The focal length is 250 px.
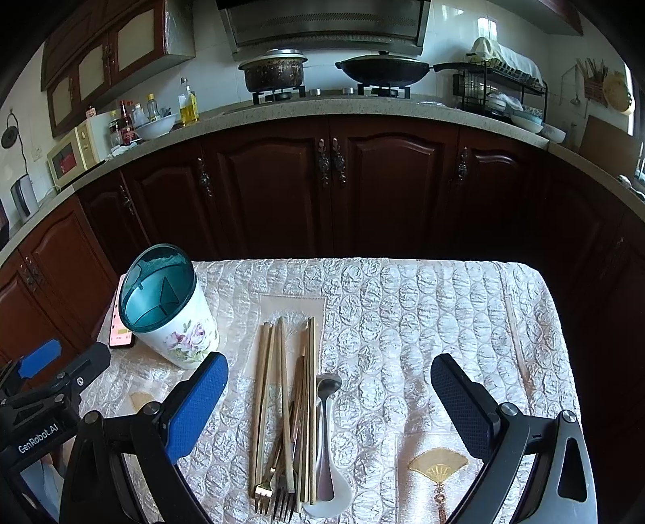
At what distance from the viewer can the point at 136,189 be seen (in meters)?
0.701

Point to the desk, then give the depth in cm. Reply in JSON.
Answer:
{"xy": [444, 306], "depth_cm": 32.9}

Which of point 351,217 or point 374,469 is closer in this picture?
point 374,469

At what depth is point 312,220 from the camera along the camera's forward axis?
81.9 centimetres

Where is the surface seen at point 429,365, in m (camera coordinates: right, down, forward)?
(0.134, 0.102, 0.290)

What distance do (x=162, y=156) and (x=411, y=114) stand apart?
2.616 ft

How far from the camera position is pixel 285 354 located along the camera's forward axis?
0.314 metres

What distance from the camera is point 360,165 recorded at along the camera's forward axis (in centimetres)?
67.8

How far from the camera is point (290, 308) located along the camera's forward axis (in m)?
0.359

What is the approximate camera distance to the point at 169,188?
0.717 m

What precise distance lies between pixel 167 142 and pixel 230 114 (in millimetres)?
242

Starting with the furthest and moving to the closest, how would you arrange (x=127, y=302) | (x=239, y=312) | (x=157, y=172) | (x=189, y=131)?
(x=157, y=172)
(x=189, y=131)
(x=239, y=312)
(x=127, y=302)

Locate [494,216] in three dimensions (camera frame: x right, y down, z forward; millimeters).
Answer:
(630, -260, 741)

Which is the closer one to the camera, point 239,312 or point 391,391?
point 391,391

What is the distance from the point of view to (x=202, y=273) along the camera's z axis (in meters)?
0.384

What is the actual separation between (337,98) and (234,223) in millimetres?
546

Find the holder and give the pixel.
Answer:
[169, 306]

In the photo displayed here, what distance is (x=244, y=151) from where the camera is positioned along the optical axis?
65.1 centimetres

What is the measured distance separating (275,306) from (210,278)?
4.95 inches
